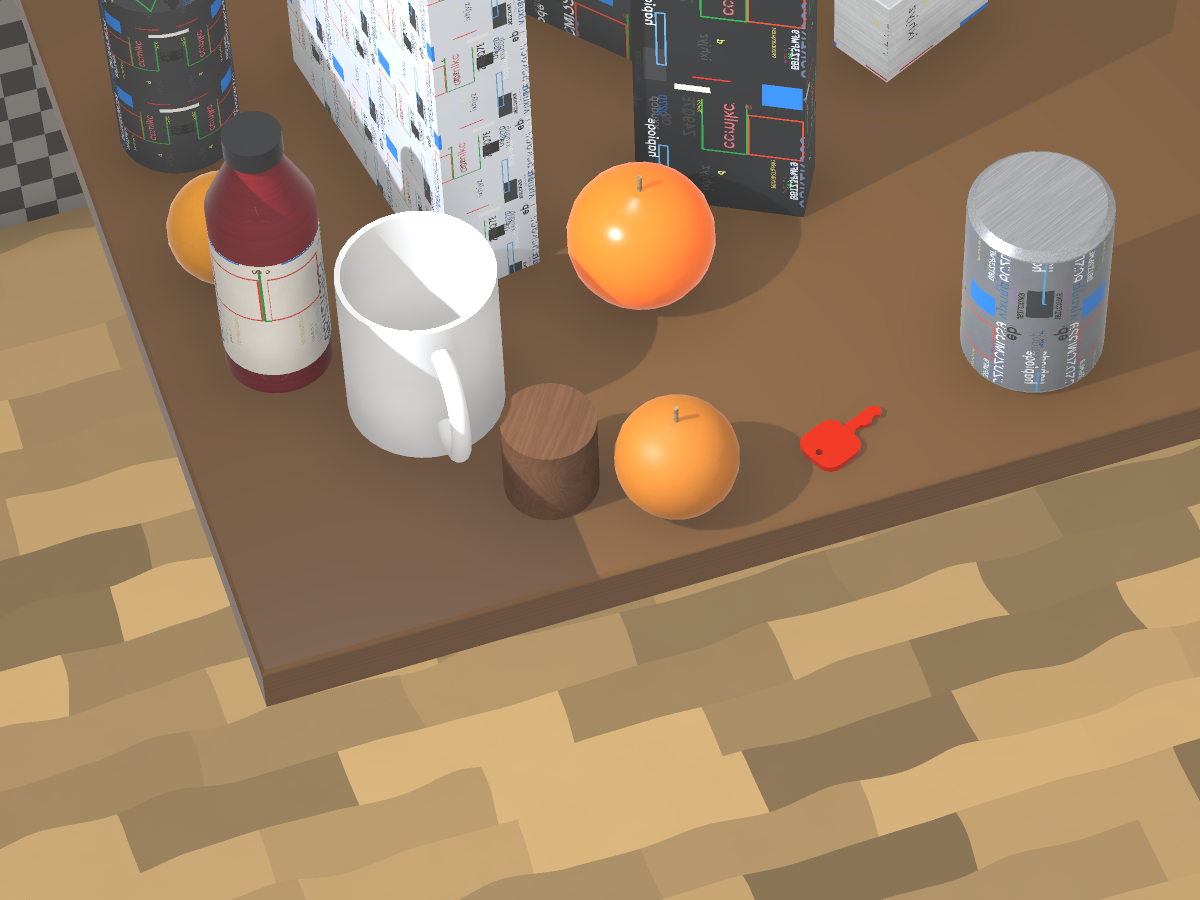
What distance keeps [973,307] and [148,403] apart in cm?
130.9

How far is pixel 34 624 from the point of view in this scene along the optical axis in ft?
11.13

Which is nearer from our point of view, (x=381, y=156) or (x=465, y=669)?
(x=381, y=156)

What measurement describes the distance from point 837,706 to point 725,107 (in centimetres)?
102.5

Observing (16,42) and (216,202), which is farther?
(16,42)

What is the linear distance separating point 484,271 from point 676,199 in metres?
0.11

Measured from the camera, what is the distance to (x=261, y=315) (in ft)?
7.60

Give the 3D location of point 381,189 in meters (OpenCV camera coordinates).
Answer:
(-0.116, -0.139, 2.446)

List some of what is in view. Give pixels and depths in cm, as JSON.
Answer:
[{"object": "key", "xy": [836, 440], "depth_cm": 233.3}, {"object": "cylinder", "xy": [549, 451], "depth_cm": 227.5}]

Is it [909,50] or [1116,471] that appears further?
[1116,471]

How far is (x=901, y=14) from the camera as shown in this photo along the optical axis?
245.7 centimetres

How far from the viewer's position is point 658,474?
2268 millimetres

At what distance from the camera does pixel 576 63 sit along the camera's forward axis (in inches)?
98.60

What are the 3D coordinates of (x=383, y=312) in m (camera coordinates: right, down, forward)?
(-0.111, -0.071, 2.359)

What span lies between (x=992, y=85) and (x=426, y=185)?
13.09 inches

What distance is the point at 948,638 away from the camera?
3362 millimetres

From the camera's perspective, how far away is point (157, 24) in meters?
2.36

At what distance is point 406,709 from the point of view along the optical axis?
3336 millimetres
